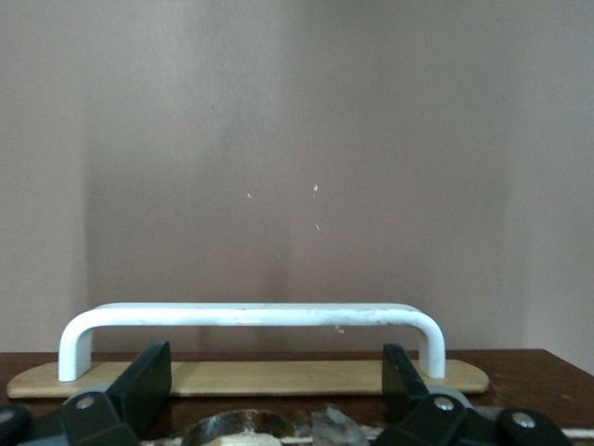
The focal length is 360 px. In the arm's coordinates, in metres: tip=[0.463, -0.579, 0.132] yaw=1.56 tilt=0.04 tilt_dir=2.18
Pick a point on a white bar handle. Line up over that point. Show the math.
White bar handle: pixel (112, 315)
Where the gripper would land: (282, 289)
Gap right in the picture ~ -0.072 m
Gap up in the picture ~ 0.025 m (measured in the arm's xy plane; from this camera angle, the point appears below the landing spot)
Picture right, in the arm's axes = (cos(yaw), sin(yaw)) = (cos(1.56), sin(1.56)) = (0.011, 1.000)
Picture up, in the arm's axes = (-sin(yaw), cos(yaw)) = (-1.000, 0.011)
Move = gap right * picture right + gap up * picture up = -0.072 * (0.011, 1.000) + 0.025 * (-1.000, 0.011) = (-0.026, -0.072) m
New position = tip + move = (0.463, -0.579) + (-0.026, -0.072) = (0.437, -0.651) m
Distance to move = sqrt((-0.026)**2 + (-0.072)**2) = 0.077 m
Already lined up (within 0.02 m)? 0.077 >= 0.02, so no
